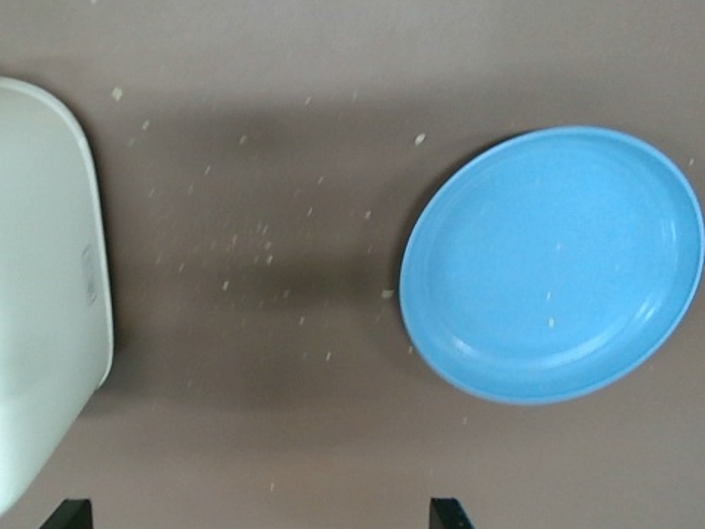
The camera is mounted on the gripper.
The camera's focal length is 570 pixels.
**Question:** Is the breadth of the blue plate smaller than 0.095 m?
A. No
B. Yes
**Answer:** A

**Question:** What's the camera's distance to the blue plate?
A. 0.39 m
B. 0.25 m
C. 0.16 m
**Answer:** A

